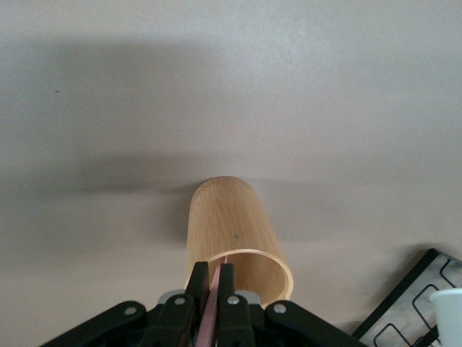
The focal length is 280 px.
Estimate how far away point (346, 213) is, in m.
0.344
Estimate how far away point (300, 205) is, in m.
0.332
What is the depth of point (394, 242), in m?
0.371
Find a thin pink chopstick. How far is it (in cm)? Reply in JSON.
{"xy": [211, 319], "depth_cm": 12.3}
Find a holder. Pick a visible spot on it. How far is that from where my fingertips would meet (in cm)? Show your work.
Where the fingertips would meet: pixel (214, 276), depth ≈ 16.4 cm
Holder: pixel (231, 223), depth ≈ 22.5 cm
Forward = object depth - fingertip depth = 22.5 - 16.4 = 6.1 cm
Right of the fingertips ≈ 1.0 cm
Down from the fingertips ≈ -2.0 cm
Distance = √(forward² + right² + down²) = √(6.1² + 1.0² + (-2.0)²) = 6.5 cm
